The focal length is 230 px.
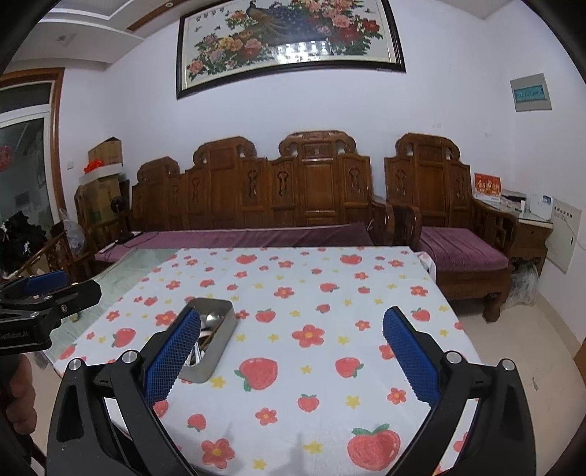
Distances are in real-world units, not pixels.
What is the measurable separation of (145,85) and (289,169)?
171.6cm

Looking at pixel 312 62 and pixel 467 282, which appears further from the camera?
pixel 312 62

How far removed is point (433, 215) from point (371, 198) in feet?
1.761

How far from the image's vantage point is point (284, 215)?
1523 mm

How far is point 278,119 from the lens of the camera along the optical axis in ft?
4.623

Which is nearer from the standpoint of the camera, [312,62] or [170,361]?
[170,361]

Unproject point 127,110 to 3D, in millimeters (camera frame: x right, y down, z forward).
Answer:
(-1665, -1385, 1508)

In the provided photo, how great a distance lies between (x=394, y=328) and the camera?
0.099 metres

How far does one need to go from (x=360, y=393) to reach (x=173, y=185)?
6.273ft

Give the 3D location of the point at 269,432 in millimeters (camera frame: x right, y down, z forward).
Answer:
(-35, 282, 254)

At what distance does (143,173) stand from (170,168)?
358 millimetres

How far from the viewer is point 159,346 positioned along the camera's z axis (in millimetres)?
75

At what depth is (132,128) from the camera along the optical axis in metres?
1.582

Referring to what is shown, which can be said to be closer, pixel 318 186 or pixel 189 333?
pixel 189 333

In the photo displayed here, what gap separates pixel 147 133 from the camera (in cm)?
158.4

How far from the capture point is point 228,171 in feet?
5.107

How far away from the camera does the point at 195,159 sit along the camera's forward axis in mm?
1580

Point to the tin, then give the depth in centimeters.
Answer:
(216,340), 39.6 centimeters
